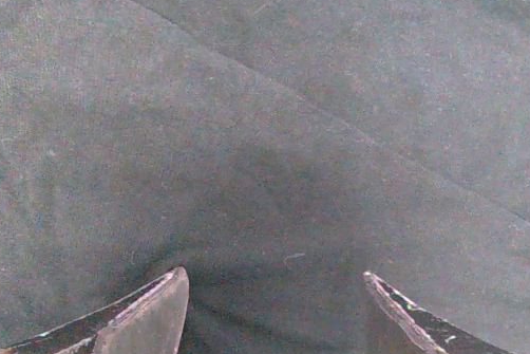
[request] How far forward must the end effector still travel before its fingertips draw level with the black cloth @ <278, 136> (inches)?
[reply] Looking down the gripper's axis, the fingertips are behind the black cloth @ <278, 136> by 1.9 inches.
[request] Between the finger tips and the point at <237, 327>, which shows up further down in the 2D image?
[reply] The point at <237, 327> is further down in the 2D image.
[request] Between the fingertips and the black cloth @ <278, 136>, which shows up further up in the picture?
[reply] In the picture, the black cloth @ <278, 136> appears further up.
